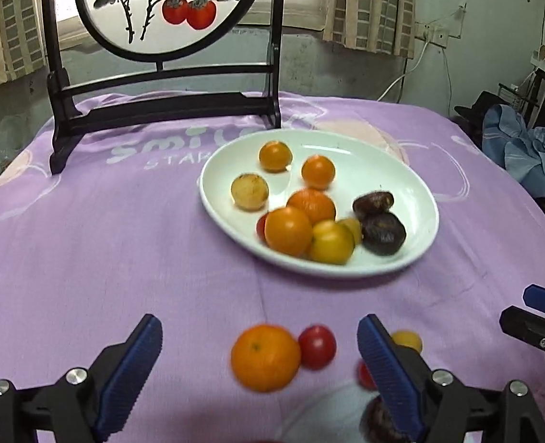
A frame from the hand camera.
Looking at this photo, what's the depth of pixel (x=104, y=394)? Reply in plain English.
About 6.1 cm from the camera.
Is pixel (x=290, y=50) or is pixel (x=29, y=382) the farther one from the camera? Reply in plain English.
Looks like pixel (x=290, y=50).
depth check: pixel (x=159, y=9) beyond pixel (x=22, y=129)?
no
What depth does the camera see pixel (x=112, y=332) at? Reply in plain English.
About 18.6 cm.
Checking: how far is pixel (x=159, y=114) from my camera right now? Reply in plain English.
Its depth is about 41.0 cm.
